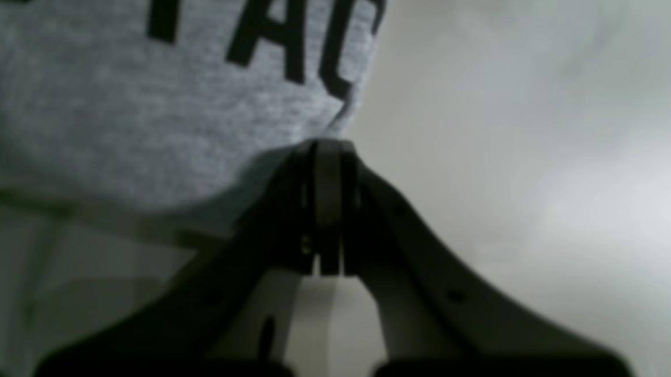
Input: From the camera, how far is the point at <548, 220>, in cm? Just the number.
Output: 12.7
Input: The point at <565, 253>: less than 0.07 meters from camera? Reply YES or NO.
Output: NO
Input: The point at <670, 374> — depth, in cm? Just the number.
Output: 13.6
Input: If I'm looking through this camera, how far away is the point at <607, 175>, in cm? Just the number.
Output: 12.5
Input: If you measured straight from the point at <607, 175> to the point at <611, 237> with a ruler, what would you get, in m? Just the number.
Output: 0.026
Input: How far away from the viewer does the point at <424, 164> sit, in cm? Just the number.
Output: 12.3
